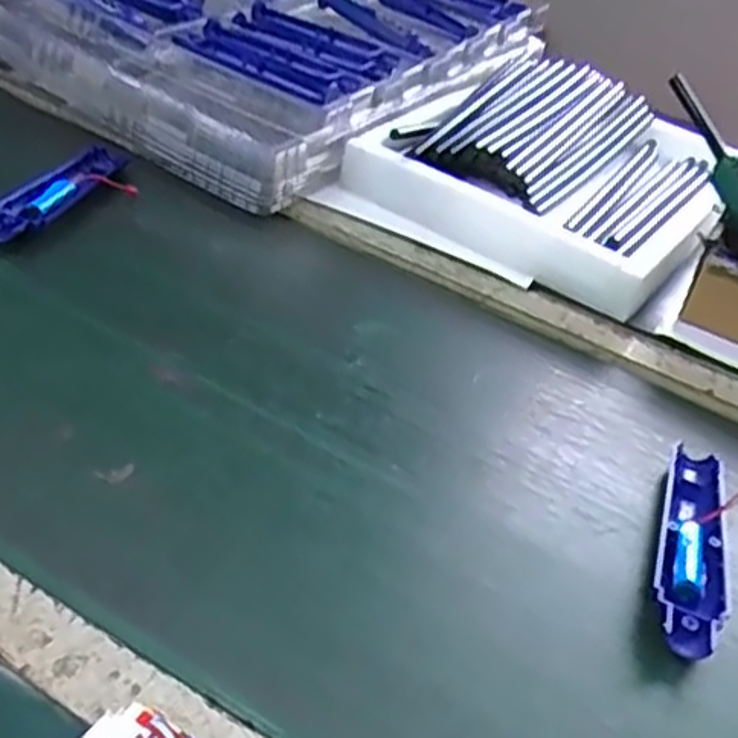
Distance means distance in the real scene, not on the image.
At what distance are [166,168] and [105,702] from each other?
0.52 meters

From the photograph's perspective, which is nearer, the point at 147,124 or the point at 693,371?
the point at 693,371

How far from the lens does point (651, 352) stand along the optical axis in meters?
0.72

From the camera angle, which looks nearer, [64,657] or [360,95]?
[64,657]

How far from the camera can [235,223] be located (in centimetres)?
77.5

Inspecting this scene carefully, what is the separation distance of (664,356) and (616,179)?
270 mm

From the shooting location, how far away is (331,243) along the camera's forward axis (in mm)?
784

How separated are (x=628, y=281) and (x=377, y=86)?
315 millimetres

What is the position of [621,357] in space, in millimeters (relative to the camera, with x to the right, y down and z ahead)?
(195, -9, 714)

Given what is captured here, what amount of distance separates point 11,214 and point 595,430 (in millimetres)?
450

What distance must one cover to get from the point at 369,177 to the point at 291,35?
0.782ft

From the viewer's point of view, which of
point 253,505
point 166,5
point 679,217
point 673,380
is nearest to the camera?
point 253,505

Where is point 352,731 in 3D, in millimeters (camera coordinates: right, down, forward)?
(-8, 187, 486)

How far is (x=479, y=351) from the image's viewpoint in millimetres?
685

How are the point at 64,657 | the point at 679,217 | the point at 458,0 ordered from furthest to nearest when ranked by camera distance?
the point at 458,0, the point at 679,217, the point at 64,657

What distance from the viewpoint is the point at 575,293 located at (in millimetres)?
752

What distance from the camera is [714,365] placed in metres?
0.72

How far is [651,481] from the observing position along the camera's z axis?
1.965 ft

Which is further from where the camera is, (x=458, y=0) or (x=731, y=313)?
(x=458, y=0)

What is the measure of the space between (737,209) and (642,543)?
0.35 m

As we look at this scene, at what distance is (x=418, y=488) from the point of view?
555mm

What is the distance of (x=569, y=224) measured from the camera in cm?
80.5

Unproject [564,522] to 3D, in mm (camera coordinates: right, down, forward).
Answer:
(117, 91, 555)
